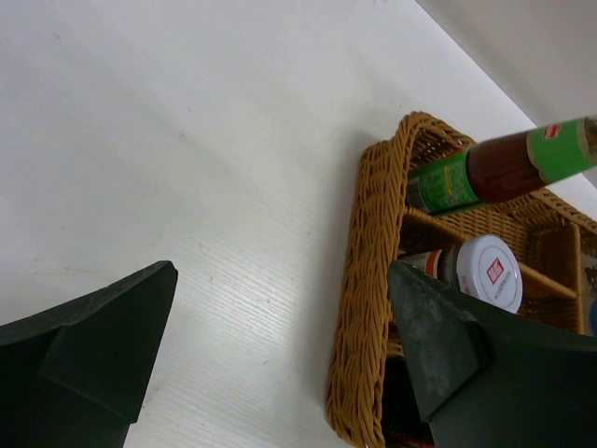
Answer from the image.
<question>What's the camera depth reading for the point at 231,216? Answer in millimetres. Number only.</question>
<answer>285</answer>
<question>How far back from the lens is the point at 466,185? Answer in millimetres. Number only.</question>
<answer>288</answer>
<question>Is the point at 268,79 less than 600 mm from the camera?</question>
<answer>yes</answer>
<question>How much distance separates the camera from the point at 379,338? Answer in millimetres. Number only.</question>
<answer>247</answer>
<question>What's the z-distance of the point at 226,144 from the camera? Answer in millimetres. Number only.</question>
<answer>296</answer>
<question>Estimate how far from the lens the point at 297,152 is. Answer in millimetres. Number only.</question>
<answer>327</answer>
